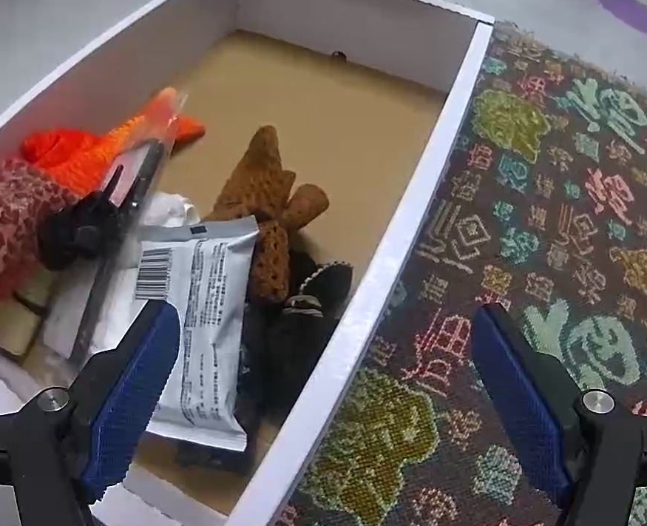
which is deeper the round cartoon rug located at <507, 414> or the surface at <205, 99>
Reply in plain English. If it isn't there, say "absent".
absent

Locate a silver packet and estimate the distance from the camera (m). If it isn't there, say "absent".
<202, 309>, 0.226 m

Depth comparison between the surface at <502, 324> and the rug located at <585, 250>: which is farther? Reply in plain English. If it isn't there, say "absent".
Depth comparison of the surface at <502, 324> and the rug located at <585, 250>: the farther is the rug located at <585, 250>.

